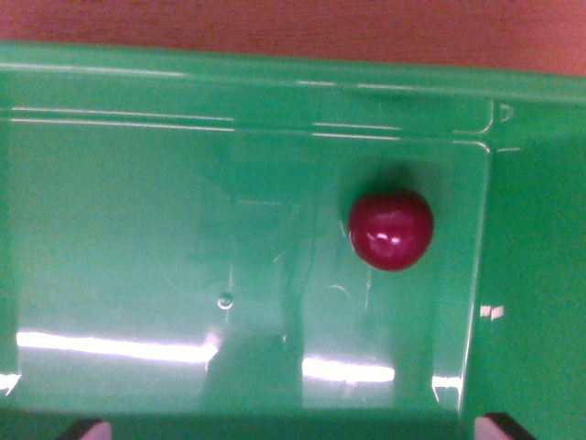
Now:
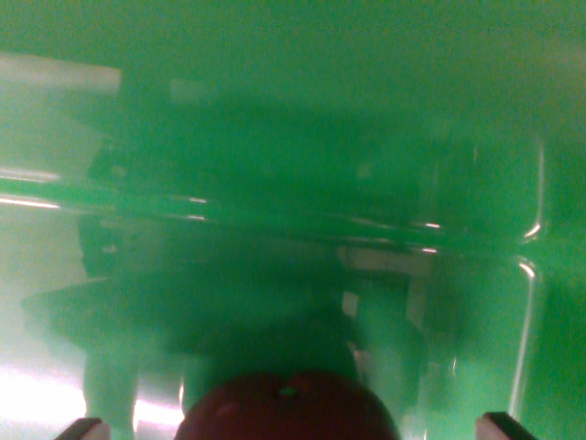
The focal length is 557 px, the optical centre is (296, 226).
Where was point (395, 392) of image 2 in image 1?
[429, 202]
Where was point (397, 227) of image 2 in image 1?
[425, 131]
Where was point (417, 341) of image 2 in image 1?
[437, 179]
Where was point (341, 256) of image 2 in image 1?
[402, 145]
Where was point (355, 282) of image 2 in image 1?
[409, 156]
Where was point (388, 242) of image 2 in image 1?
[422, 138]
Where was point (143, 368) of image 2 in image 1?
[327, 195]
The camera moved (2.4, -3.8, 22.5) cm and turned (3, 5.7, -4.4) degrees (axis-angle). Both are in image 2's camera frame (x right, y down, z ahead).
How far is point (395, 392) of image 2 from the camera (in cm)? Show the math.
In image 1: (429, 202)
Lens distortion: small
Without the rotation = (429, 202) rotated by (-3, -5.7, 4.4) degrees = (372, 239)
Disparity in y = 239 - 392 = -153 px
Pixels from centre = 239 - 226 = 13 px
Depth = (focal length * move down - pixels from centre * move ahead) / disparity = (557 * (-3.8) - 13 * 22.5) / (-153) = (-2116.6 - 292.5) / (-153) = -2409.1 / (-153) = 15.7 cm
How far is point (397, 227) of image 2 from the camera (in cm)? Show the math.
In image 1: (425, 131)
Lens distortion: small
Without the rotation = (425, 131) rotated by (-3, -5.7, 4.4) degrees = (373, 170)
Disparity in y = 170 - 227 = -57 px
Pixels from centre = 170 - 226 = -56 px
Depth = (focal length * move down - pixels from centre * move ahead) / disparity = (557 * (-3.8) - (-56) * 22.5) / (-57) = (-2116.6 - (-1260)) / (-57) = -856.6 / (-57) = 15.0 cm
